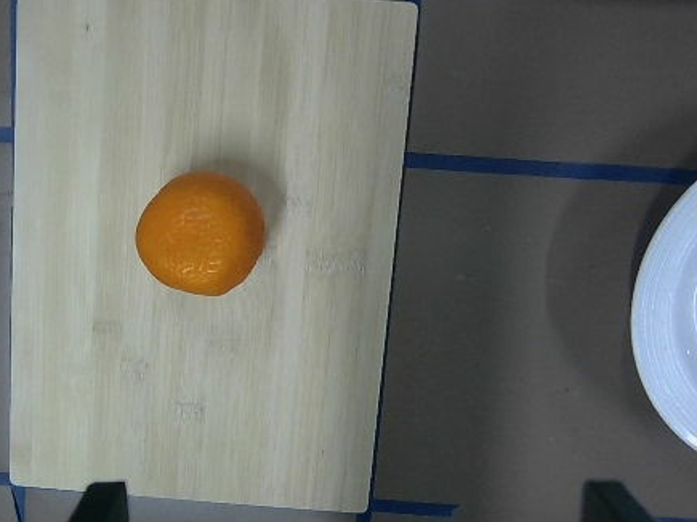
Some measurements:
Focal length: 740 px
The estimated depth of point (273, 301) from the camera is 18.7 inches.
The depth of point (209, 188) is 15.8 inches.
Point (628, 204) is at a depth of 19.2 inches.
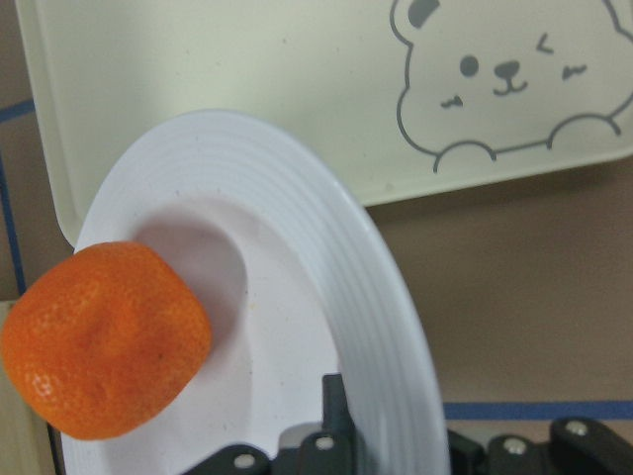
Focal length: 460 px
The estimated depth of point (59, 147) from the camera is 13.1 inches.
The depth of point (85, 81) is 12.7 inches.
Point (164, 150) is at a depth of 7.0 inches.
